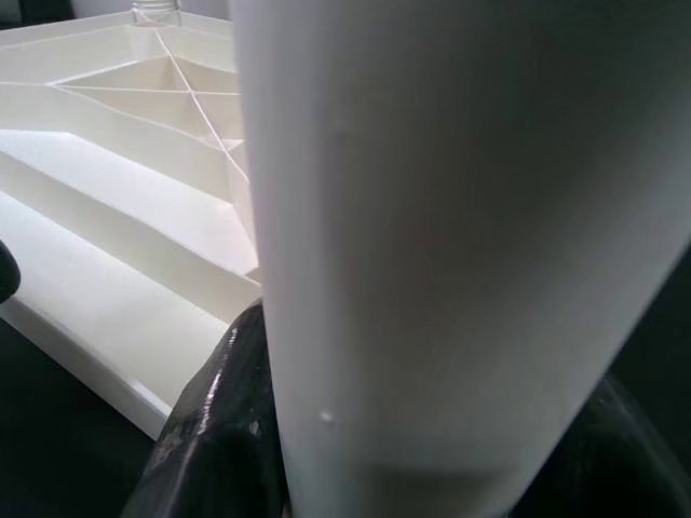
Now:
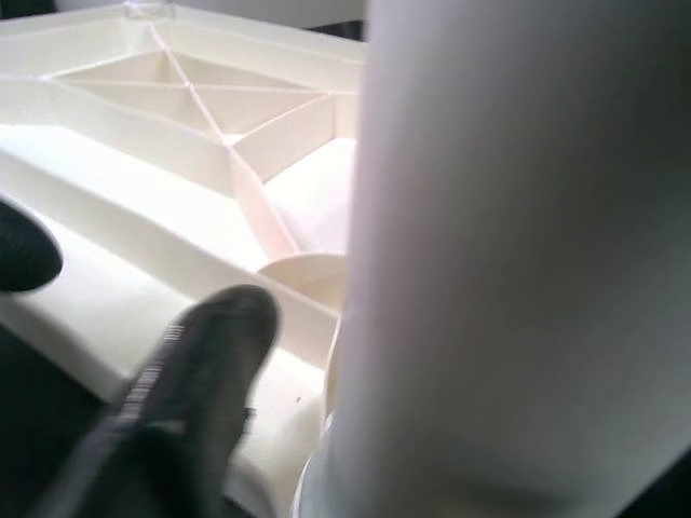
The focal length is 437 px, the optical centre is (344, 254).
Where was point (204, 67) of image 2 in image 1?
[205, 71]
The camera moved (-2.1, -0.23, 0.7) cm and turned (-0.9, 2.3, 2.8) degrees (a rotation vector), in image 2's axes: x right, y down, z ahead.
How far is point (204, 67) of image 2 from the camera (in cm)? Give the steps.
In image 1: (205, 71)
Lens distortion: small
With the camera's turn undone = (205, 71) rotated by (0.9, -2.3, -2.8) degrees = (175, 68)
Disparity in x = 175 - 204 = -29 px
Pixels from centre = 175 - 344 = -169 px
Depth = (focal length * move right - pixels from centre * move ahead) / disparity = (437 * (-2.1) - (-169) * 0.7) / (-29) = (-917.7 - (-118.3)) / (-29) = -799.4 / (-29) = 27.6 cm
